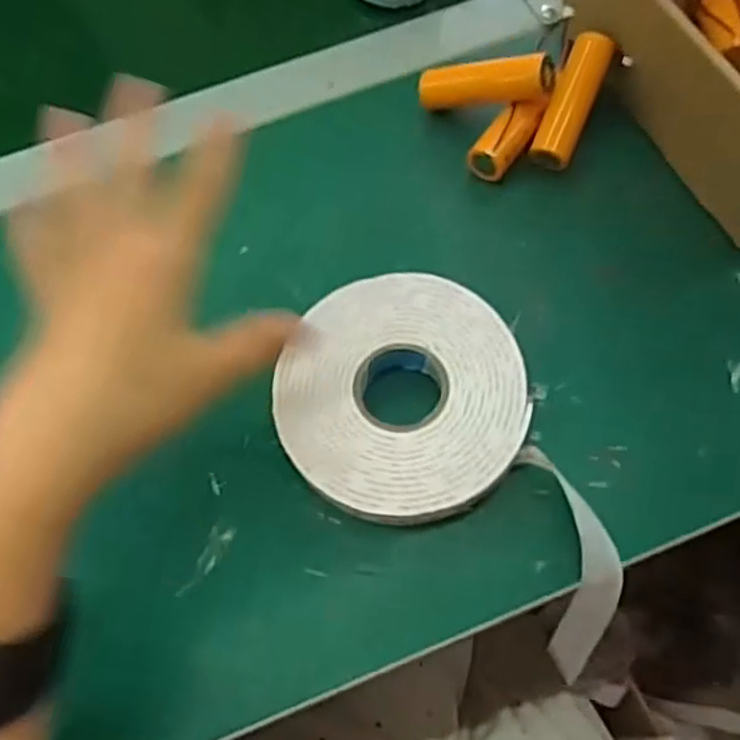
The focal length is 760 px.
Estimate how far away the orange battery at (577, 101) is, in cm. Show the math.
Endpoints: (600, 32), (544, 166)
Actual size: about 7.8 cm
Size in the image = sqrt((600 - 544)^2 + (166 - 32)^2) = 145 px
Depth = focal length * actual size / size in the image = 760 * 7.8 / 145 = 40.9 cm
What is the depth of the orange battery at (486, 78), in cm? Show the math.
Endpoints: (417, 92), (554, 74)
Actual size: about 7.4 cm
Size in the image = sqrt((554 - 417)^2 + (92 - 74)^2) = 138 px
Depth = focal length * actual size / size in the image = 760 * 7.4 / 138 = 40.8 cm
